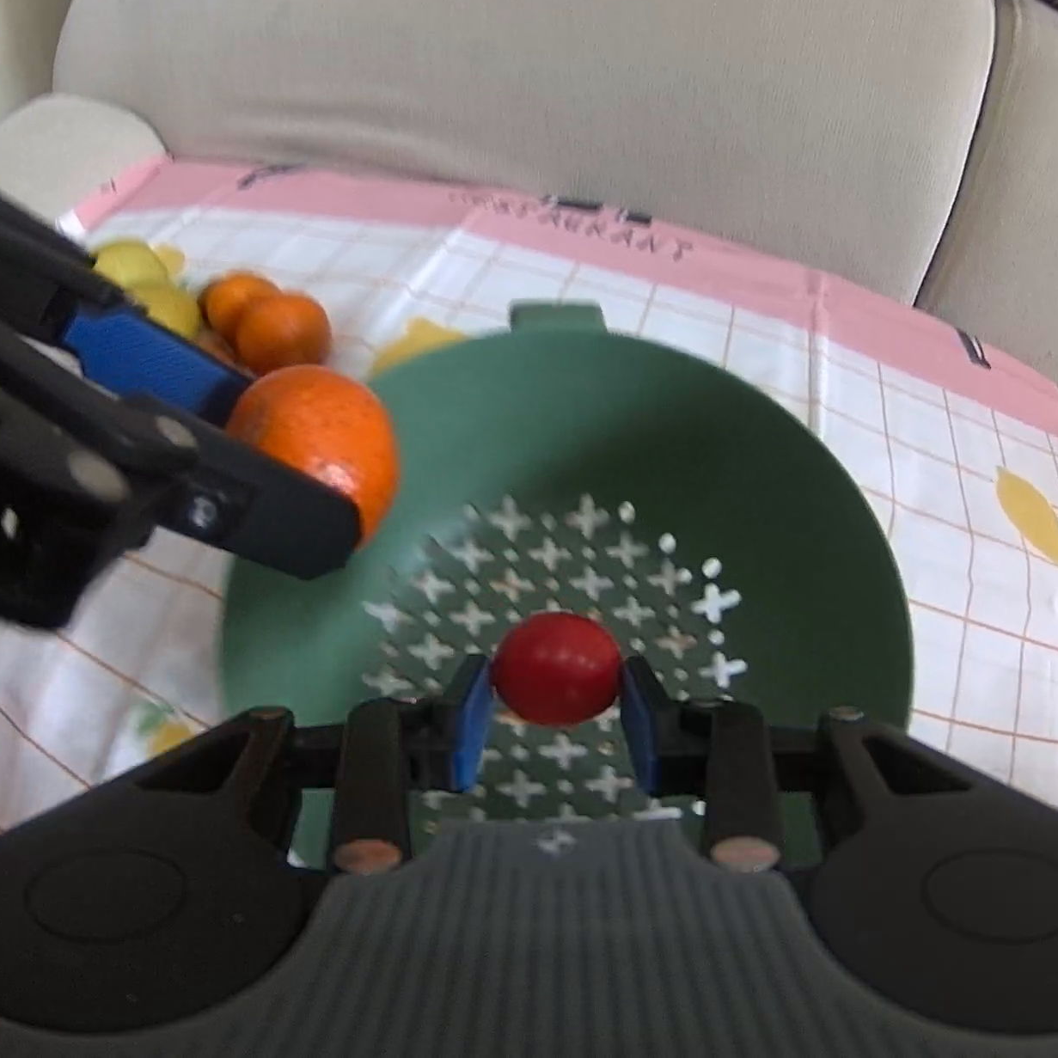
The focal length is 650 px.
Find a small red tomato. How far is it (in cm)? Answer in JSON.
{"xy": [558, 663], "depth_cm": 14.2}
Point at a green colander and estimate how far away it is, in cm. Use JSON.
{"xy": [587, 470], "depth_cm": 26.2}
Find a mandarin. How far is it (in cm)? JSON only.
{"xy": [314, 419], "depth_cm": 11.9}
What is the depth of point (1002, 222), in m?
0.368
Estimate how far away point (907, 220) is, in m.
0.398
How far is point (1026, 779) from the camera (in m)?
0.223
